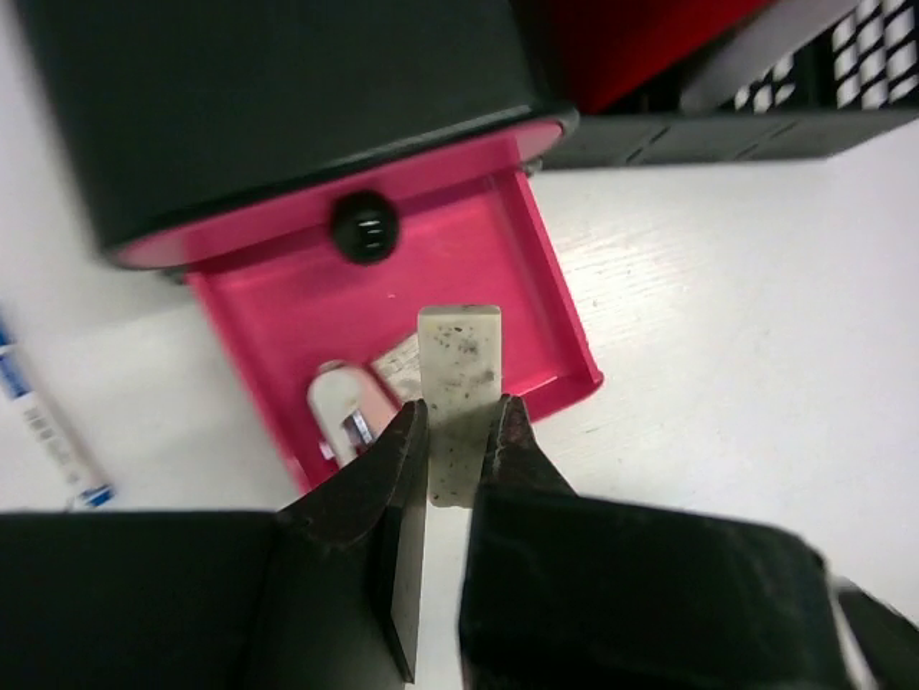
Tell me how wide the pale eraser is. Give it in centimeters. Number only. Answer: 1.8
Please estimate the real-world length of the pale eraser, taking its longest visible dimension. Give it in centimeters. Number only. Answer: 5.3
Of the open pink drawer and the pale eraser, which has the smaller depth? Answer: pale eraser
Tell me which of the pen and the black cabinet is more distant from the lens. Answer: pen
